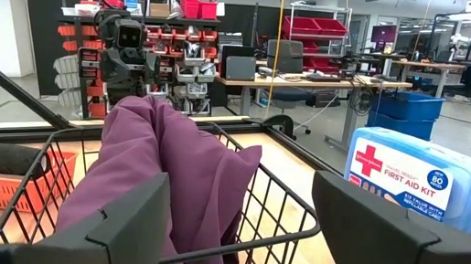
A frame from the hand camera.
The distance from the camera to the first-aid box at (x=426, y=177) is 31.7 cm.
The left/right displacement of the first-aid box relative to the tool tip is 22.1 cm to the right.
